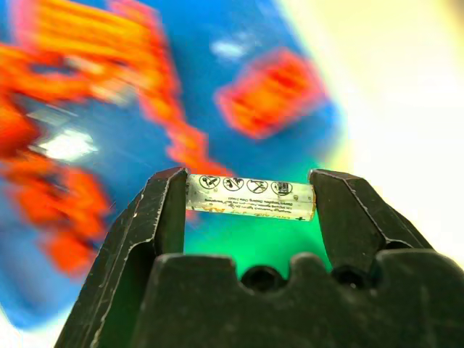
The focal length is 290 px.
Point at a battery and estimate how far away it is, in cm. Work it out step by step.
Location: (250, 198)
Edges: (249, 215), (252, 178)
Size in pixels = √((252 − 249)² + (215 − 178)²) = 37 px
Actual size ≈ 1.3 cm
Depth = focal length × actual size / size in pixels = 290 × 1.3 / 37 = 10.2 cm
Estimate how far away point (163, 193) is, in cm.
7.5
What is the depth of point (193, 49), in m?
0.212
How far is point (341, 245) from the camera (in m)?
0.081
